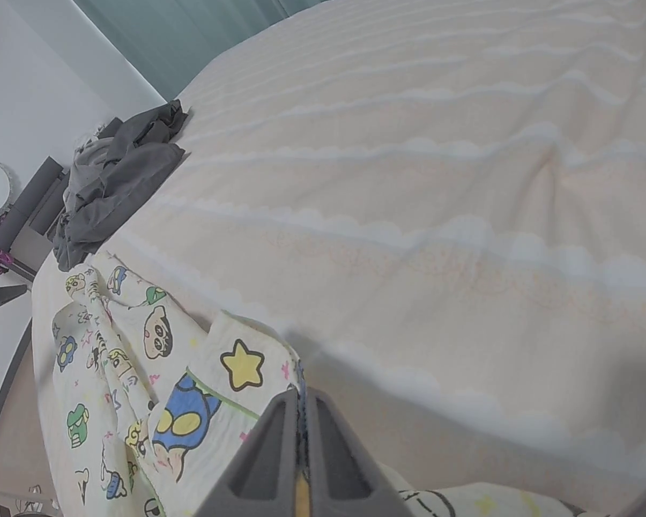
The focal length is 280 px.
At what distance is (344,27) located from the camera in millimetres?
480

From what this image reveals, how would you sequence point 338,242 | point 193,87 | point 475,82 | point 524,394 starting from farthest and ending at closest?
point 193,87 > point 475,82 > point 338,242 > point 524,394

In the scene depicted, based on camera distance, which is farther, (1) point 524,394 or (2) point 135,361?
(2) point 135,361

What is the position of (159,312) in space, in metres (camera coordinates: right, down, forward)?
(-0.127, 0.044, 0.195)

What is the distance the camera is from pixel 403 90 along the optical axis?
24.3cm

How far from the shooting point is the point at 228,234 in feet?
0.80

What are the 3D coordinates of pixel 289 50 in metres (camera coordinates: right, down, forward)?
(-0.069, -0.491, 0.556)

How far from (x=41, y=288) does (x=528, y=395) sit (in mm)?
1039

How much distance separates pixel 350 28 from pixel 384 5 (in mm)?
128

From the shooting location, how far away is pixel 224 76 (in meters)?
0.74

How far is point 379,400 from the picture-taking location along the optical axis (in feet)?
0.39

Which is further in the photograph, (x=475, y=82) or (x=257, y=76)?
(x=257, y=76)

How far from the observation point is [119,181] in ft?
1.49

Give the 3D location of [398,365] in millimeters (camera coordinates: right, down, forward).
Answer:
(35, 49, 123)

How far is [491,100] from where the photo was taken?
18.1 centimetres

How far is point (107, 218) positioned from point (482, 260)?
54.9 centimetres

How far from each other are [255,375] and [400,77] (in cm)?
30.3

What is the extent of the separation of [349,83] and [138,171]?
40.8 cm

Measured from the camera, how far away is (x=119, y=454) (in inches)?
5.47

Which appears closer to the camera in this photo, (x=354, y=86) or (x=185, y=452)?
(x=185, y=452)

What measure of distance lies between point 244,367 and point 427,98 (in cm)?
24.8

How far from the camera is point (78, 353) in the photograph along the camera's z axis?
0.25m

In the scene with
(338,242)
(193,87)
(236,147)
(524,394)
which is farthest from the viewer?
(193,87)
